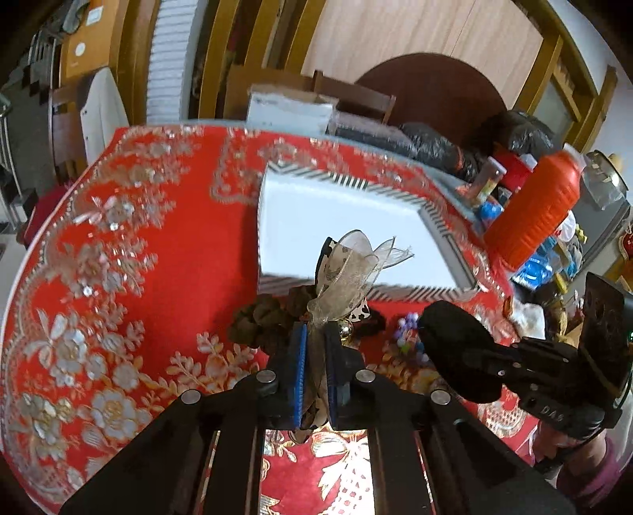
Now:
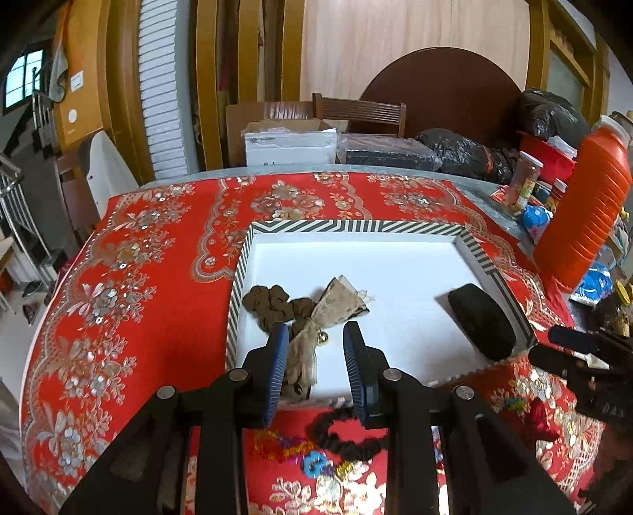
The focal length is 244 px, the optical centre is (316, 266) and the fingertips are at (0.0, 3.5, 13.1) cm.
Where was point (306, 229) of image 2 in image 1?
[309, 176]
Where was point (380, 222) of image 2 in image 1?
[365, 183]
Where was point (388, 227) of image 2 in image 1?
[371, 187]
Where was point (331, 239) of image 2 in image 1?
[326, 188]
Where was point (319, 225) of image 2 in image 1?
[319, 175]
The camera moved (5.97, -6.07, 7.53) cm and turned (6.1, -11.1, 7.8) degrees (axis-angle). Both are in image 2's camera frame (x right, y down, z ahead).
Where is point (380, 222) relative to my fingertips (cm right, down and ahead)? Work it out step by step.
Same point in image 1: (365, 183)
Lens distortion: small
Corrected for the turn = (365, 183) rotated by (-6.1, 11.1, -7.8) degrees = (404, 198)
Parallax in x = 404 - 380 = 24 px
Pixels from centre = 404 - 316 = 88 px
Depth = (focal length * move right - pixels from centre * move ahead) / parallax = (244 * 5.97 - 88 * 7.53) / 24 = (1456.68 - 662.64) / 24 = 794.04 / 24 = 33.1 cm
Right of the camera ≈ 9.0 cm
Down from the camera ≈ -6.2 cm
From the fingertips = (right, down, depth) - fingertips = (9.0, -6.2, 33.1) - (0.0, 3.5, 13.1) = (9.0, -9.7, 20.0) cm
Would the fingertips close on that exact spot? no
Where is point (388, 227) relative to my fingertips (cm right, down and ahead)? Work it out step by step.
Same point in image 1: (371, 187)
Lens distortion: too large to triangulate
Estimated depth ≈ 33.2 cm
Right of the camera ≈ 10.2 cm
Down from the camera ≈ -5.5 cm
From the fingertips = (right, down, depth) - fingertips = (10.2, -5.5, 33.2) - (0.0, 3.5, 13.1) = (10.2, -9.0, 20.1) cm
Would the fingertips close on that exact spot? no
